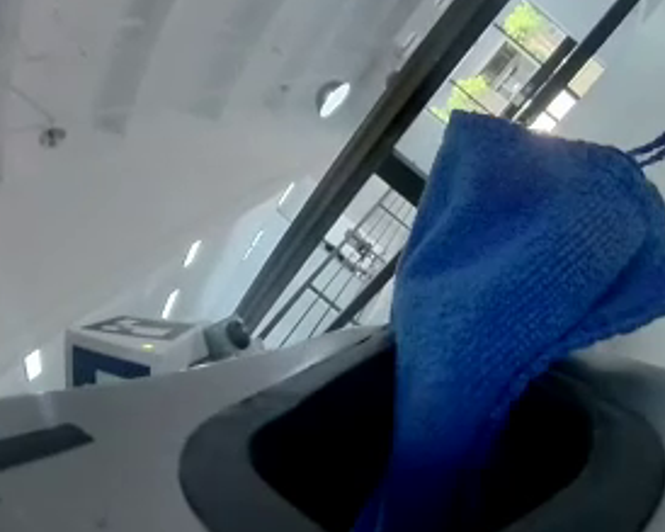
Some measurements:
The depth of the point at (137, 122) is 4.16 m.
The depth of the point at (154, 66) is 3.77 m.
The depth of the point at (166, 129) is 4.53 m.
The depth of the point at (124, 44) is 3.25 m.
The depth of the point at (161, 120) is 4.42 m.
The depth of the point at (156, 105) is 4.33 m.
